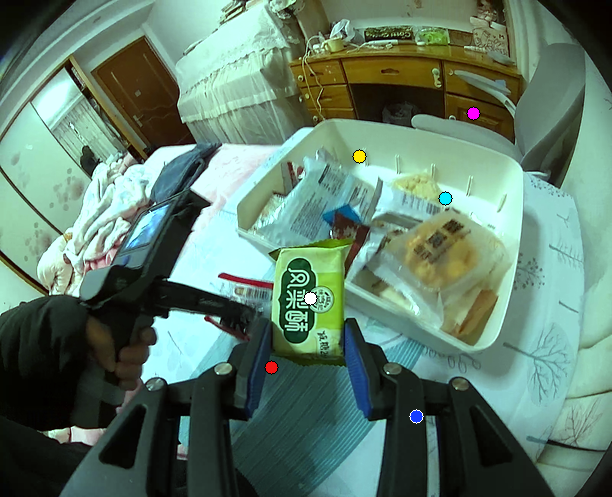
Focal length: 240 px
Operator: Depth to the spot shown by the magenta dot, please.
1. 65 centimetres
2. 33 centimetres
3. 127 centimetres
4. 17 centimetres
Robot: 1. 65 centimetres
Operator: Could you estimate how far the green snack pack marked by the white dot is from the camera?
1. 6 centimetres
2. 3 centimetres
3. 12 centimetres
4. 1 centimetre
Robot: 3. 12 centimetres
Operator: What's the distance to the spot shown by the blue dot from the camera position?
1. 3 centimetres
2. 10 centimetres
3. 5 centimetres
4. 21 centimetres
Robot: 3. 5 centimetres
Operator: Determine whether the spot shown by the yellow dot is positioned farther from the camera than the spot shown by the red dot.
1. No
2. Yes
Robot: 2. Yes
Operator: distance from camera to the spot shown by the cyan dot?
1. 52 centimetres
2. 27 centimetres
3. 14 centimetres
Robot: 2. 27 centimetres
